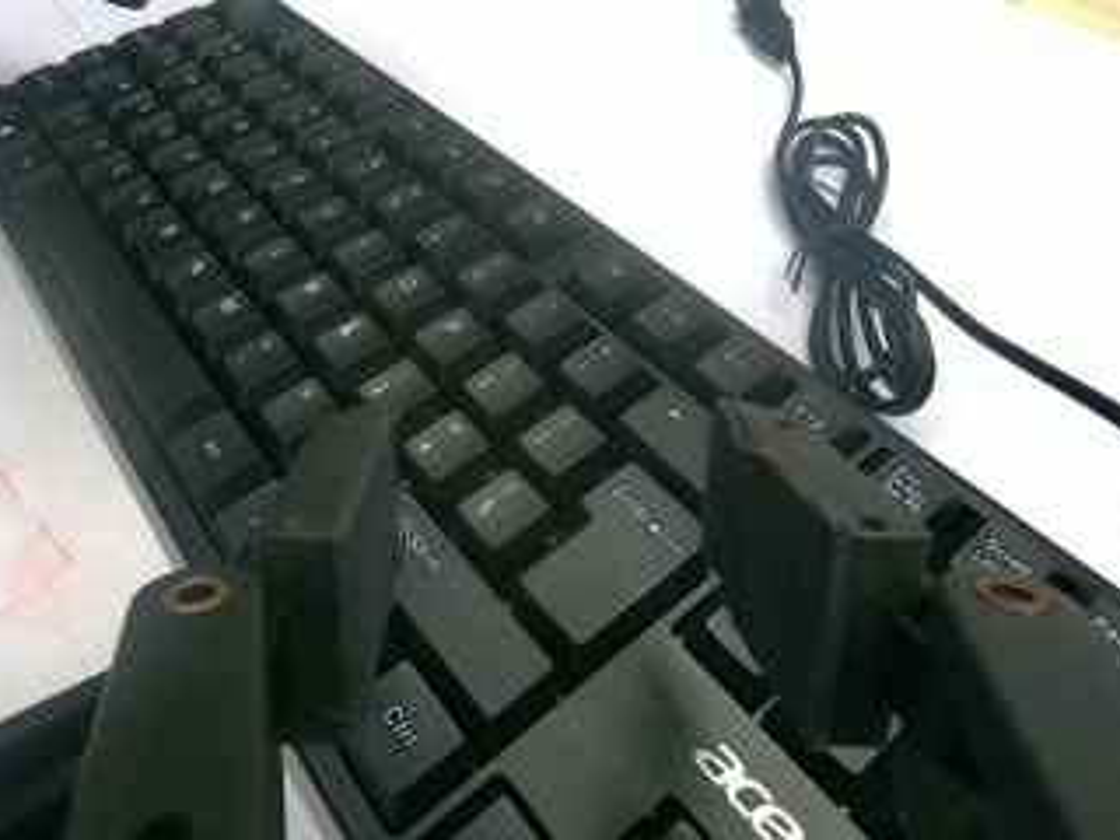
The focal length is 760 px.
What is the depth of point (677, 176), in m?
0.24
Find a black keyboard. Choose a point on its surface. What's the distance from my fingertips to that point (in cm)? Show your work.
Where the fingertips would meet: pixel (545, 463), depth: about 11.2 cm
Black keyboard: pixel (299, 257), depth: about 19.4 cm
Forward = object depth - fingertip depth = 19.4 - 11.2 = 8.2 cm
Right of the fingertips: about -5.6 cm
Down from the fingertips: about -4.8 cm
Distance = sqrt(forward^2 + right^2 + down^2) = sqrt(8.2^2 + (-5.6)^2 + (-4.8)^2) = 11.0 cm
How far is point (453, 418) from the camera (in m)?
0.16
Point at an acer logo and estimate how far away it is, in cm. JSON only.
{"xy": [750, 796], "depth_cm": 11.7}
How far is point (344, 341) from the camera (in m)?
0.17
